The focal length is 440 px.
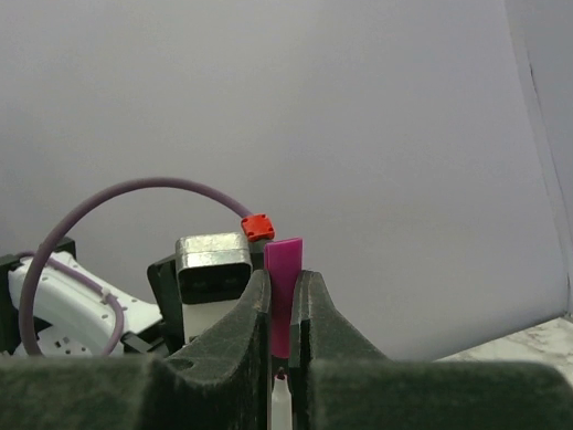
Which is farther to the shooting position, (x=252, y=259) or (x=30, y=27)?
(x=30, y=27)

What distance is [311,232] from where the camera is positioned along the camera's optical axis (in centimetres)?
78.1

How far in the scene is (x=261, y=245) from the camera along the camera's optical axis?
0.853 ft

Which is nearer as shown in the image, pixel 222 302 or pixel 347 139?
pixel 222 302

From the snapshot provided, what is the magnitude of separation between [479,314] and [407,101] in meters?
0.442

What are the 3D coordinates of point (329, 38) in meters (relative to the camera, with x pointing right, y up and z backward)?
(0.074, 0.303, -0.747)

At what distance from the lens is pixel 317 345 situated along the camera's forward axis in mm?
81

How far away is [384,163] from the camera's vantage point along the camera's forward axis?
0.782 m

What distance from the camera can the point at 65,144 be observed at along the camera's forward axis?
70.9 centimetres

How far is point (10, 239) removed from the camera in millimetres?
713

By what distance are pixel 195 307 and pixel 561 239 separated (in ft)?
2.738

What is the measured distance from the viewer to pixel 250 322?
0.313 ft

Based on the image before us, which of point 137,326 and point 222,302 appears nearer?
point 222,302

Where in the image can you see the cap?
[283, 282]

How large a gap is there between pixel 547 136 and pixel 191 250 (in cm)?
80.8

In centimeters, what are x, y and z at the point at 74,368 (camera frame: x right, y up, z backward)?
(-1.7, -1.2, -3.5)

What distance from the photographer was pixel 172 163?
73.4 centimetres

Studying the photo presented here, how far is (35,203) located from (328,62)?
535 millimetres
